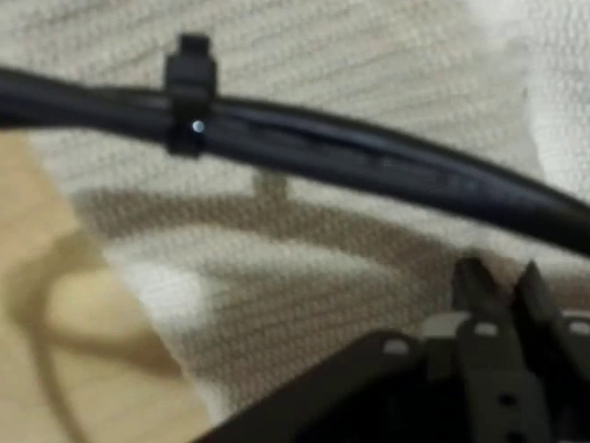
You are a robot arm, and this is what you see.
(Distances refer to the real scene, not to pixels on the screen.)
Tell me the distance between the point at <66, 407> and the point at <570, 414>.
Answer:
15.0 cm.
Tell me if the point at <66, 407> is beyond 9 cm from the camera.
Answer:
Yes.
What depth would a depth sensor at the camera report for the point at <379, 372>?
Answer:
11.1 cm.
